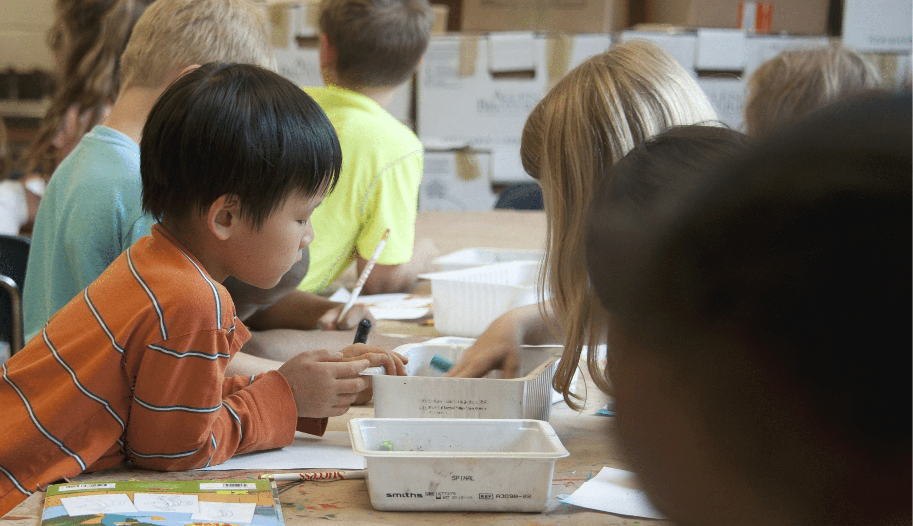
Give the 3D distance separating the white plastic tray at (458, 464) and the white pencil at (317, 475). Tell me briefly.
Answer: It comes to 6.1 inches.
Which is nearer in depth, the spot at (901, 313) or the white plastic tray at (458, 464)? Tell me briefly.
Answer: That would be the spot at (901, 313).
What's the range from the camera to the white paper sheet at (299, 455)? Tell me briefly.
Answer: 48.3 inches or so.
